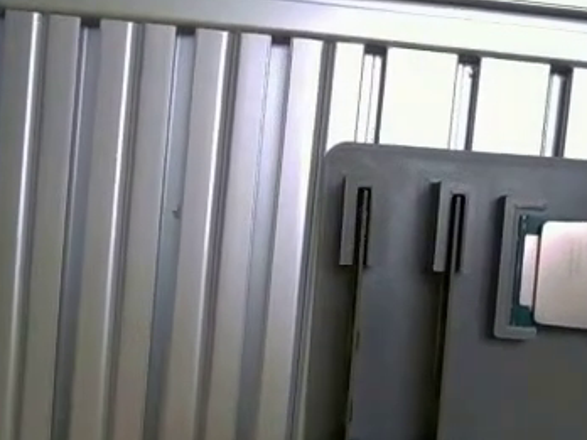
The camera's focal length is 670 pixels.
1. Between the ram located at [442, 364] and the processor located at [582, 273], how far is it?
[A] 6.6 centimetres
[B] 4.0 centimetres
[A] 6.6 centimetres
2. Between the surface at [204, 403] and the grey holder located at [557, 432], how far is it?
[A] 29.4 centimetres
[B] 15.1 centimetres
[B] 15.1 centimetres
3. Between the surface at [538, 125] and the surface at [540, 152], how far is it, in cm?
1.1 centimetres.
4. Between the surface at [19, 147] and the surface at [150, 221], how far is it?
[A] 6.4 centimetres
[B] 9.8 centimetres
[A] 6.4 centimetres
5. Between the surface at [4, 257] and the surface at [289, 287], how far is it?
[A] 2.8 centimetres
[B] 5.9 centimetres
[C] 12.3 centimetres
[C] 12.3 centimetres
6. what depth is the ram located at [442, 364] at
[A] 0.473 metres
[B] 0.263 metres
[B] 0.263 metres
